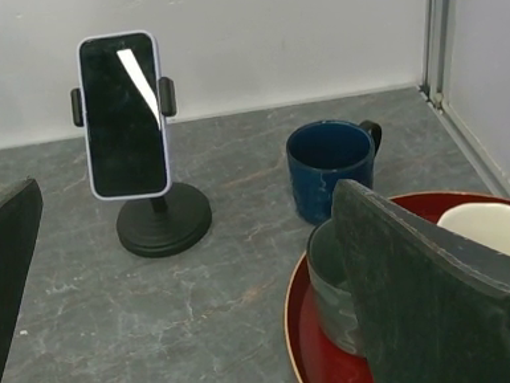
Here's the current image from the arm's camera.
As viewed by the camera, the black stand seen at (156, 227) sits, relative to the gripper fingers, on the left.
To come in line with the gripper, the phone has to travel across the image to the right.
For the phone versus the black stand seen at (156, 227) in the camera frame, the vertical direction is up.
